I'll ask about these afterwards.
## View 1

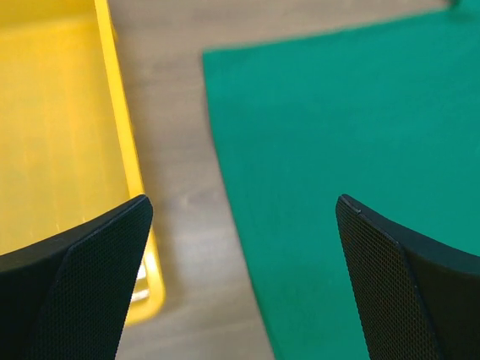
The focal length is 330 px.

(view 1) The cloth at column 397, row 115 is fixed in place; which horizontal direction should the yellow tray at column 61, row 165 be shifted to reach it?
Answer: Right.
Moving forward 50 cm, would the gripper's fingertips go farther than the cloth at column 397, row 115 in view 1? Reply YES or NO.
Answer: YES.
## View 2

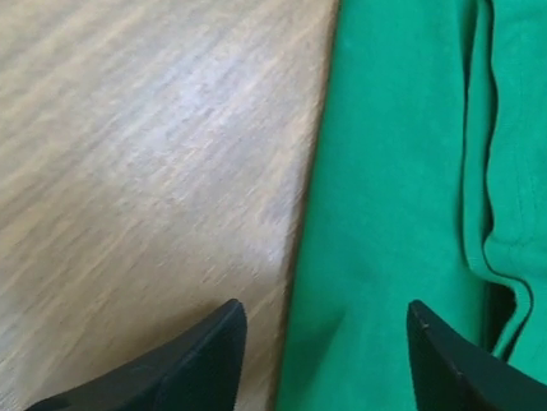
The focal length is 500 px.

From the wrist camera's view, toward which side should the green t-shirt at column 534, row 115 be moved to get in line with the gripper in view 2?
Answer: Left.
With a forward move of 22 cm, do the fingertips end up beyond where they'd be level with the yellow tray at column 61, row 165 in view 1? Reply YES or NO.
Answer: YES.
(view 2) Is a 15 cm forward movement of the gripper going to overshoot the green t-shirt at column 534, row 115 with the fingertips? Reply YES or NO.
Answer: YES.
